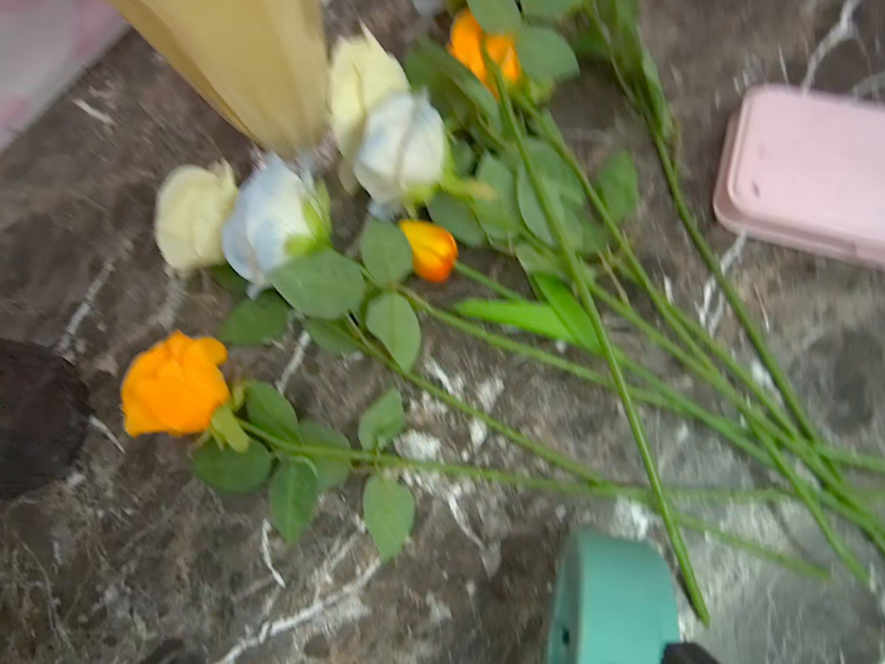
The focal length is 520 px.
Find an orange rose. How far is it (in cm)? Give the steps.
Position in the image: (174, 389)
Endpoints: (173, 332), (176, 434)
Apparent span = √((176 − 173)² + (434 − 332)²) = 102 px
Physical span ≈ 6.2 cm
Depth = focal length × physical span ÷ apparent span = 520 × 6.2 ÷ 102 = 31.6 cm
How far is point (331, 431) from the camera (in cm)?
35.3
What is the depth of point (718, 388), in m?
0.346
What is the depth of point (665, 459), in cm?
33.9
